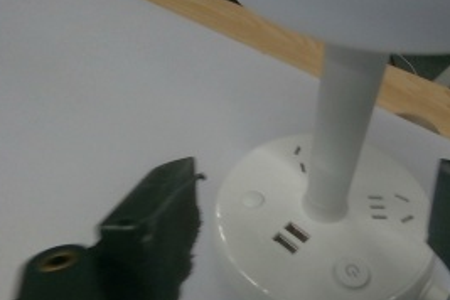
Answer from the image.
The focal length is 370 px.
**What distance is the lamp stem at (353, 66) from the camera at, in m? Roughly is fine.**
0.12 m.

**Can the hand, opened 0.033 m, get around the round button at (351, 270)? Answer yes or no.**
Yes.

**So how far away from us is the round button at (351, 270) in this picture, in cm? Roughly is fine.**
16 cm.

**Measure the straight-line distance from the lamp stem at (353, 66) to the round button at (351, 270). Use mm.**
91 mm.

